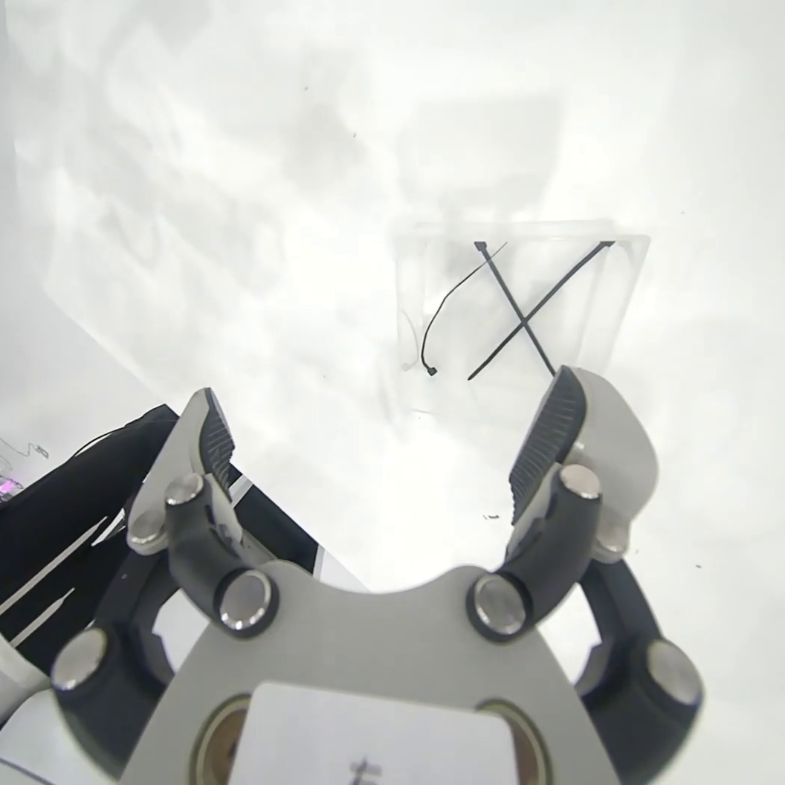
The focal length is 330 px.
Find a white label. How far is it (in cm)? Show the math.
Location: (302, 734)
Opposite edges: (242, 733), (510, 733)
Size in pixels = 510 - 242 = 268 px
True size: about 3.8 cm
Distance from the camera = focal length * true size / size in pixels = 330 * 3.8 / 268 = 4.7 cm
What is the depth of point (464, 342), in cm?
19.6
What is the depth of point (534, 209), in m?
0.15
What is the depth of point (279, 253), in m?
0.21
